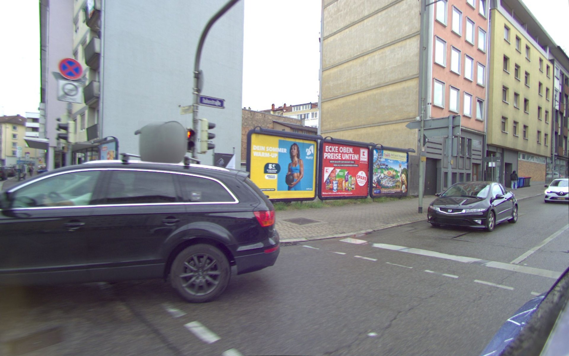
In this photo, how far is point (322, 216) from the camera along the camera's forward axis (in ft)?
35.9

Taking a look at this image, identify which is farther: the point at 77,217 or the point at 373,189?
the point at 373,189

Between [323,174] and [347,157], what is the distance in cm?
183

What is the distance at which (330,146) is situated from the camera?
1420cm

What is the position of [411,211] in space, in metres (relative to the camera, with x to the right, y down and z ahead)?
(5.70, 1.55, 12.85)

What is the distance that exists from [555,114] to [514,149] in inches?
577

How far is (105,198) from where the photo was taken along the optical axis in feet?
11.6

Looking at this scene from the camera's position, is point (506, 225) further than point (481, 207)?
Yes

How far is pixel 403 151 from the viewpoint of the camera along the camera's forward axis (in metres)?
18.0

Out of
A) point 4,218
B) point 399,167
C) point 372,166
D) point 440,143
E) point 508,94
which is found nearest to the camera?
point 4,218

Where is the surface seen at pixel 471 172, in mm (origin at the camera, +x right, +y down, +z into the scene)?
(15662, -153, 24116)

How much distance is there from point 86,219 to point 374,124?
2181 centimetres

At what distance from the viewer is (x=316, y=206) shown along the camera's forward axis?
44.4 ft

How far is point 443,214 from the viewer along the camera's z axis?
911 cm

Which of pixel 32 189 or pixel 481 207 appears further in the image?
pixel 481 207

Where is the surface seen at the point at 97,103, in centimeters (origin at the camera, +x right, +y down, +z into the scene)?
(-1273, -477, 2039)

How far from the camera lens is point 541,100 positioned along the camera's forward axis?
111 feet

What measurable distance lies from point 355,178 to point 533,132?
97.0 feet

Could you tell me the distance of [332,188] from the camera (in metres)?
14.3

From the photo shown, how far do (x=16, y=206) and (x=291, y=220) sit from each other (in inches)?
292

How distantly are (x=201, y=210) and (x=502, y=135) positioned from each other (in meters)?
31.2

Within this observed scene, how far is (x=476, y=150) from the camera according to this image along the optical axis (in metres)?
24.5

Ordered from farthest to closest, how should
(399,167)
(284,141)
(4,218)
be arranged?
(399,167), (284,141), (4,218)
